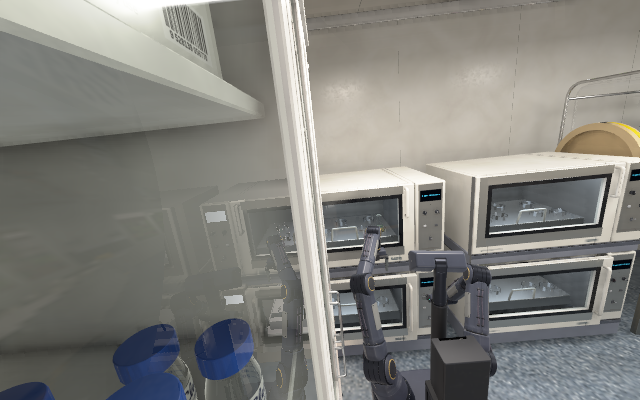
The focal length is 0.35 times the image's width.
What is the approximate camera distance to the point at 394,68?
2455 mm

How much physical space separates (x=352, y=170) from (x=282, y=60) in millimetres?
2503

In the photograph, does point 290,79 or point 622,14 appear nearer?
point 290,79

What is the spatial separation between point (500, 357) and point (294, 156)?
99.33 inches

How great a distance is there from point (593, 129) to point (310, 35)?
2605mm

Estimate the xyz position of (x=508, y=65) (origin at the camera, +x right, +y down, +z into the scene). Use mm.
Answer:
(1885, -1345, 2449)

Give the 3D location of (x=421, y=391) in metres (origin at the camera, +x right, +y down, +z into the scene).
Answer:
(0.446, 0.841, 1.075)

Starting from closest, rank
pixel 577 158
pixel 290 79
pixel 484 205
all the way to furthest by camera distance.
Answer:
pixel 290 79, pixel 484 205, pixel 577 158

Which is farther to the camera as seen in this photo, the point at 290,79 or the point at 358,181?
the point at 358,181

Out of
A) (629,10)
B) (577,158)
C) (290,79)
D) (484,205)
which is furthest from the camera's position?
(629,10)

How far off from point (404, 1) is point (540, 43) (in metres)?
1.434

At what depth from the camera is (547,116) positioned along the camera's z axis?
2.570 metres

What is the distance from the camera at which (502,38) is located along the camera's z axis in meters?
2.389

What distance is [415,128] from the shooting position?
2.600 metres

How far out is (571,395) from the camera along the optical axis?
1.604m

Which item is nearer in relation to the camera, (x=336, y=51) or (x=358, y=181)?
(x=358, y=181)

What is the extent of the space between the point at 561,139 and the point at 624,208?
3.223 feet

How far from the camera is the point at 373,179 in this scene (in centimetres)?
194.8

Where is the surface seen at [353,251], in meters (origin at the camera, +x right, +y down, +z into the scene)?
(0.245, 0.377, 1.793)

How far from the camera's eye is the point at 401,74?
2469 mm

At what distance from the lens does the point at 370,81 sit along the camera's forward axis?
2485 mm

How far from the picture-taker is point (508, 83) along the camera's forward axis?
2490 millimetres

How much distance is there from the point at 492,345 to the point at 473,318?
1.430m
